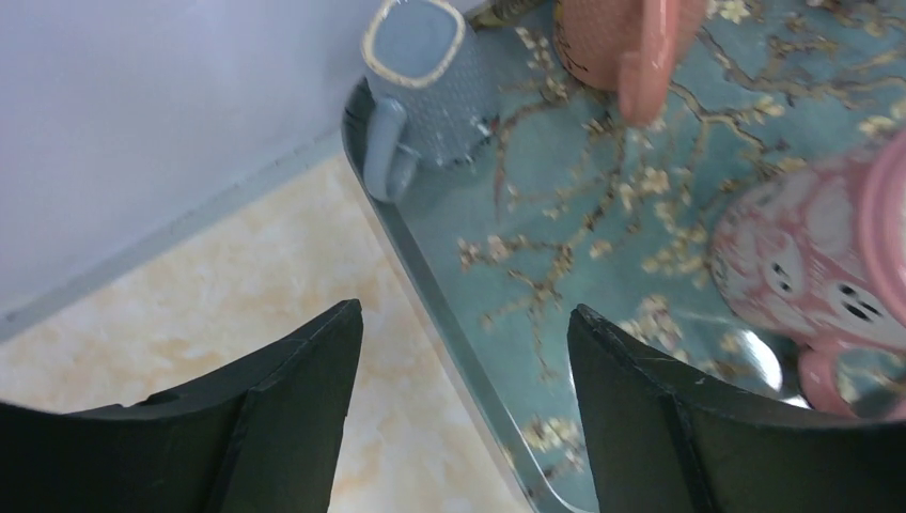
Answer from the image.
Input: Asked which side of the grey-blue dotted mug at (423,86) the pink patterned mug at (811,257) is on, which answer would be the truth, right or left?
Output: right
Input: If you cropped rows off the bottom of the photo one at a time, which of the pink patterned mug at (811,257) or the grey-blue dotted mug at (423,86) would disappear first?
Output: the pink patterned mug
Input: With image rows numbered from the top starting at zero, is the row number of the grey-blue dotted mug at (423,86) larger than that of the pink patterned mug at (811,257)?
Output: no
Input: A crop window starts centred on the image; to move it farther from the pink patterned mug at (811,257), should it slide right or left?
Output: left
